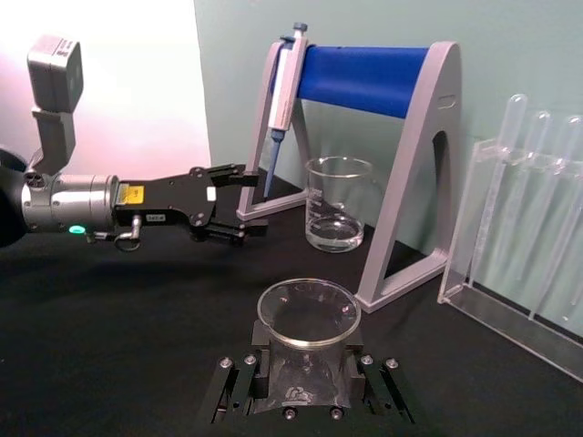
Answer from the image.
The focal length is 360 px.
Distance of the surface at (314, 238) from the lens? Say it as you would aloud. fifty-two centimetres
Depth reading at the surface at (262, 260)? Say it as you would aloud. forty-nine centimetres
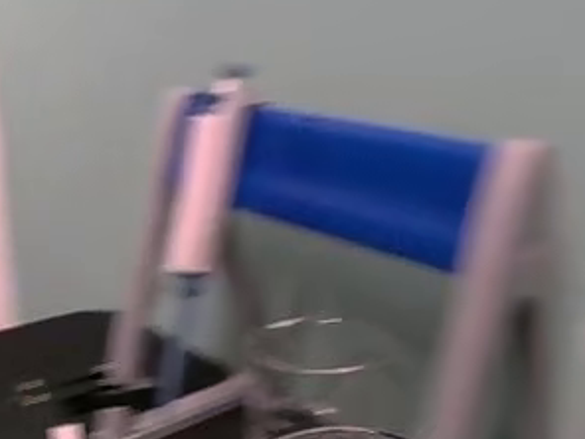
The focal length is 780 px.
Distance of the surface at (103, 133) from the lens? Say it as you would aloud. eighty-four centimetres
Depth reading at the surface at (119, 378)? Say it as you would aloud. forty-two centimetres
